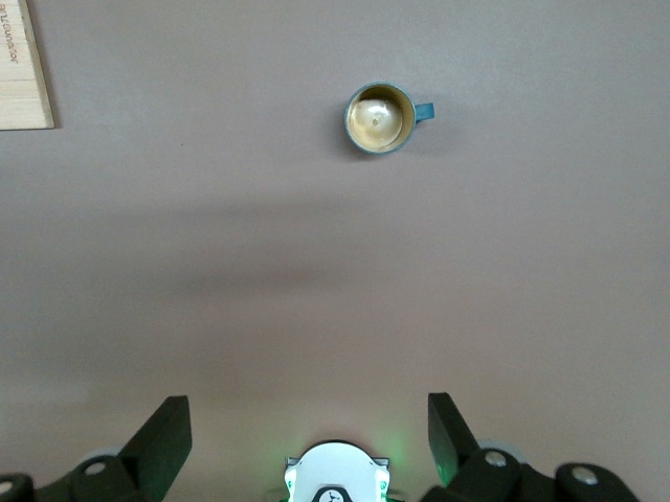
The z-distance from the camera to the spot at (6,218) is 62.9 cm.
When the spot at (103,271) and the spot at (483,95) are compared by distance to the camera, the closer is the spot at (483,95).
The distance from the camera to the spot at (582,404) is 66.9 cm.
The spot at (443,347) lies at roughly 65.3 cm from the camera.
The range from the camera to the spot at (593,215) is 58.3 cm.
